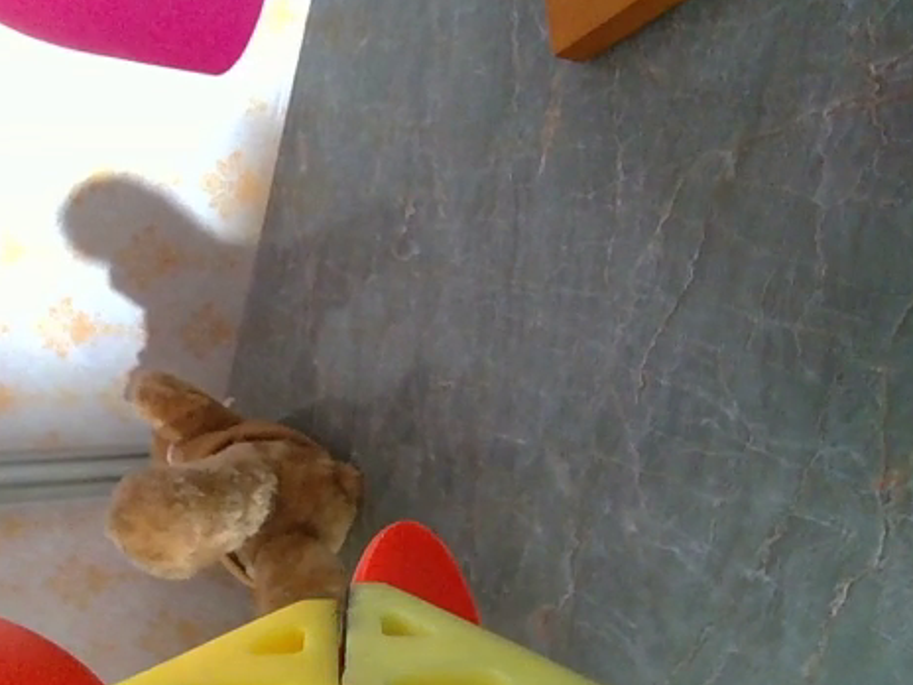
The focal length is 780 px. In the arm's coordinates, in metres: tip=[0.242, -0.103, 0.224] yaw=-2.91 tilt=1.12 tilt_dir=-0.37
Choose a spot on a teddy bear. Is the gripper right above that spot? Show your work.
Teddy bear: at (241, 493)
Where the gripper would land: right of the image
Offset right in the image ≈ -0.336 m
Offset up in the image ≈ -0.019 m
Image right, in the arm's axes = (cos(yaw), sin(yaw)) = (cos(-2.91), sin(-2.91)) = (-0.973, -0.230)
Image up, in the arm's axes = (-sin(yaw), cos(yaw)) = (0.230, -0.973)
Move = offset right · image right + offset up · image up = -0.336 · (-0.973, -0.230) + (-0.019) · (0.230, -0.973) = (0.323, 0.096) m
Goal = tip + move = (0.242, -0.103) + (0.323, 0.096) = (0.565, -0.007) m
Distance to move = √(0.323² + 0.096²) = 0.337 m
Lined up (within 0.02 m)? 0.337 ≥ 0.02, so no
